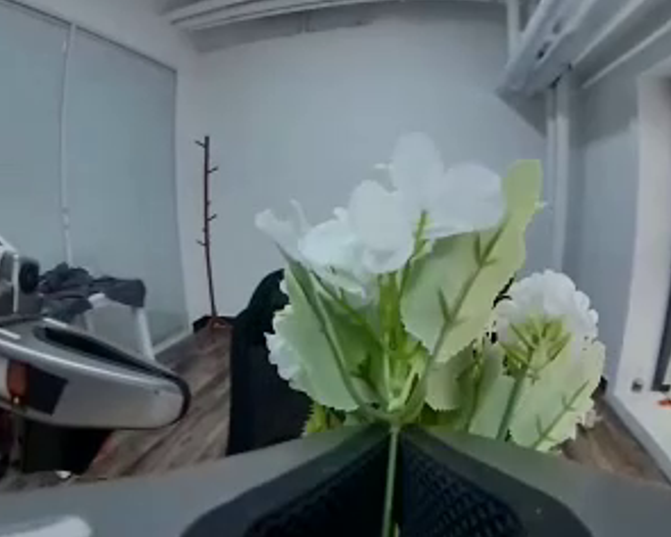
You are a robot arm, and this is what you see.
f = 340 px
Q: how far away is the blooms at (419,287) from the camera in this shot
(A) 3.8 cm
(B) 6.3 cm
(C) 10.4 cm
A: (C) 10.4 cm
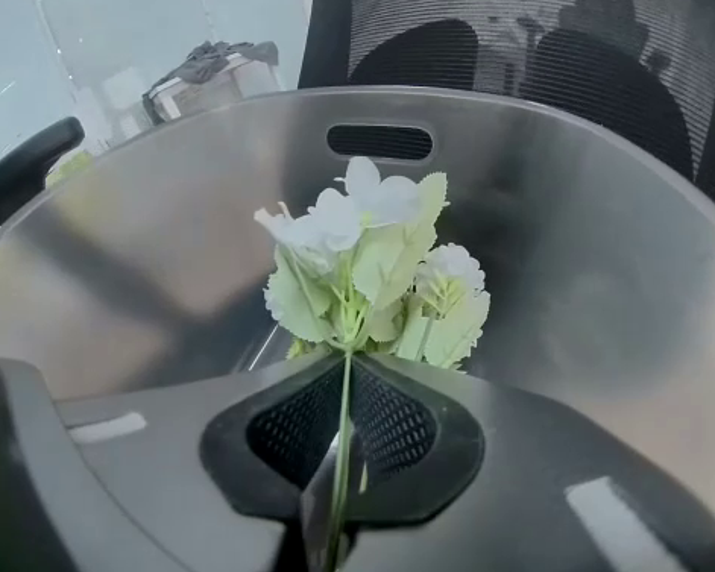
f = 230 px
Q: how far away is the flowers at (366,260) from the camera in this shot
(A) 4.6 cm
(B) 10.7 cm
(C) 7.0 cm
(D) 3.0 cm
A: (B) 10.7 cm
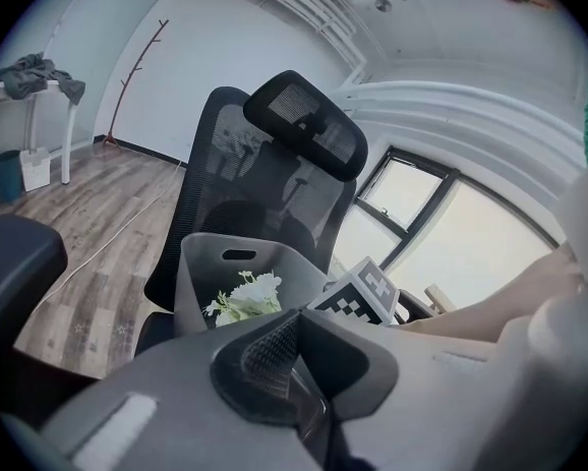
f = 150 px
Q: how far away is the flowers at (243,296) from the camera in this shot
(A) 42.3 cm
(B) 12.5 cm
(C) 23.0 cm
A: (C) 23.0 cm
